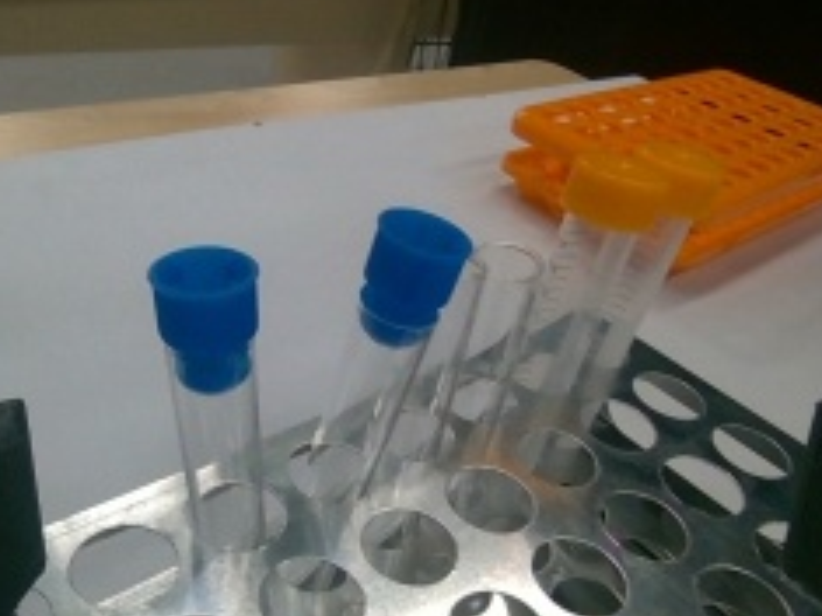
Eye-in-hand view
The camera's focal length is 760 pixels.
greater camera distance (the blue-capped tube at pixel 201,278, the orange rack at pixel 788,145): The orange rack.
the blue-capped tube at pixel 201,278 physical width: 0.5 inches.
